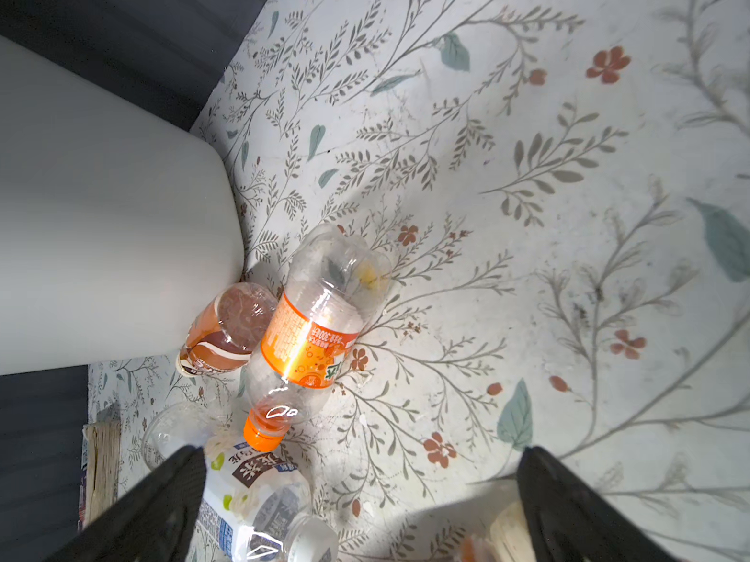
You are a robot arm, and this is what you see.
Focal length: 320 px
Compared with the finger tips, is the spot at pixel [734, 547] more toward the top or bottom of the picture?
The spot at pixel [734, 547] is closer to the bottom edge than the finger tips.
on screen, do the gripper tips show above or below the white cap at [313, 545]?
The gripper tips appear above the white cap at [313, 545] in the shot.
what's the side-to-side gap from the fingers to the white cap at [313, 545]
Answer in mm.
28 millimetres left to line up with the white cap at [313, 545].
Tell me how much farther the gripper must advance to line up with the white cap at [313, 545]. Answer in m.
Still 0.044 metres.
